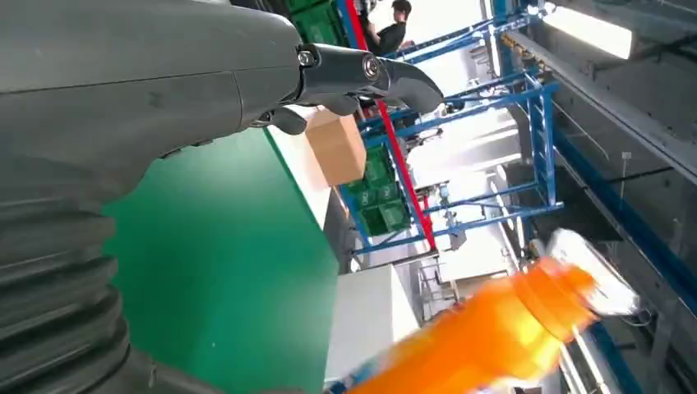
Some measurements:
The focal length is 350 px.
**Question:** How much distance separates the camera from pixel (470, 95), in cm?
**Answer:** 285.4 centimetres

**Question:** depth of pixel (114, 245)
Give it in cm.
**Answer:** 40.8 centimetres

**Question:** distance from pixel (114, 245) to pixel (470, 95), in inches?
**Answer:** 113.3 inches

